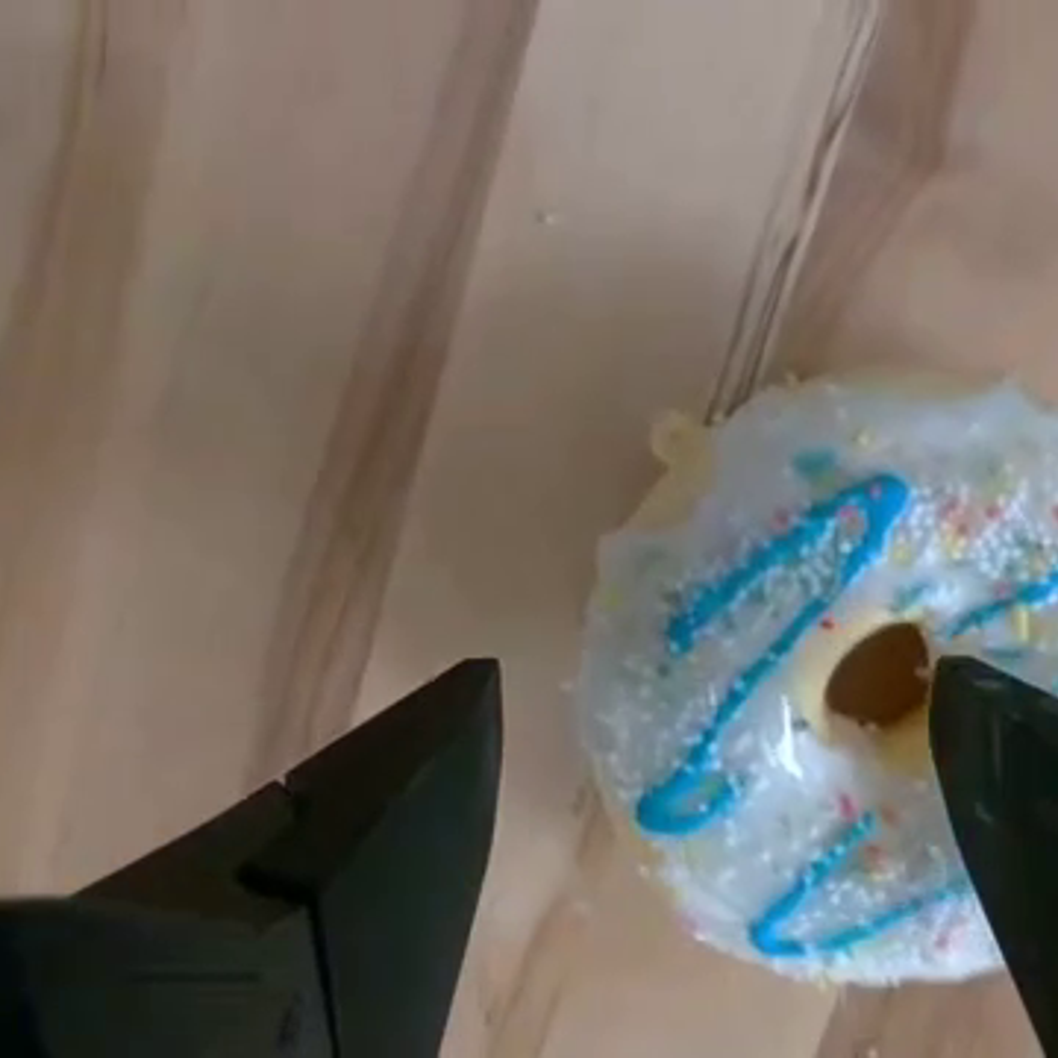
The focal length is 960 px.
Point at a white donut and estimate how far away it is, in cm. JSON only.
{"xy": [874, 512], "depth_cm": 10.6}
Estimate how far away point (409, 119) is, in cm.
12.8
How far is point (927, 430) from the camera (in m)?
0.108
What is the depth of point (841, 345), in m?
0.136
